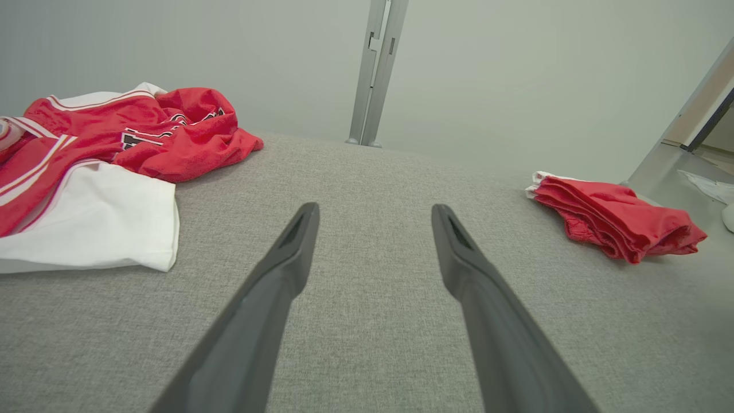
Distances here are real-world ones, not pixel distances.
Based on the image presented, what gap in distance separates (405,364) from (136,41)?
2.684ft

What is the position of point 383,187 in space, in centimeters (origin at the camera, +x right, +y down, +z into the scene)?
(1.9, -1.0, 33.2)

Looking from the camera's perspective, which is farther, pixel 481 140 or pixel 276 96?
pixel 481 140

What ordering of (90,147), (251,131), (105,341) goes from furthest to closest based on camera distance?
1. (251,131)
2. (90,147)
3. (105,341)

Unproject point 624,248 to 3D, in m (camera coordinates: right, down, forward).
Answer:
(0.272, 0.056, 0.285)

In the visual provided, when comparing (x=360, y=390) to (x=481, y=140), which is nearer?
(x=360, y=390)

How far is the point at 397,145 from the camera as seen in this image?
0.810 metres

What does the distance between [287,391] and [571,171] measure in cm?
109.9

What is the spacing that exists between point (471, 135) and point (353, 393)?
0.784m

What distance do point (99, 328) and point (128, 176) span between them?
4.93 inches

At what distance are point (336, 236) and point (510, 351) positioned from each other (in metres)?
0.203

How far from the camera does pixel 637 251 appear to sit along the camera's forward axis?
276 millimetres

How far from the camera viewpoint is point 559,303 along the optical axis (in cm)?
23.7

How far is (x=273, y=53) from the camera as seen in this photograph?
640 millimetres

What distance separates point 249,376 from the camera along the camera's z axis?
5.8cm

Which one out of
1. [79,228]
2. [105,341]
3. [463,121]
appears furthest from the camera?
[463,121]

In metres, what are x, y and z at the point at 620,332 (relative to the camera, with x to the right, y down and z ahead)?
(0.215, 0.117, 0.226)

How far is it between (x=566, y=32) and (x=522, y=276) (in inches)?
29.09

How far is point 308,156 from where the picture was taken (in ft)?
1.214

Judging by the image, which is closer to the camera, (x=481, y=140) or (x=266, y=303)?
(x=266, y=303)

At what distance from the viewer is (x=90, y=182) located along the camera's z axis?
21.1cm

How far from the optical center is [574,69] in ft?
2.414

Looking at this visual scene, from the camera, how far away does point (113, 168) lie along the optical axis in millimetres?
225
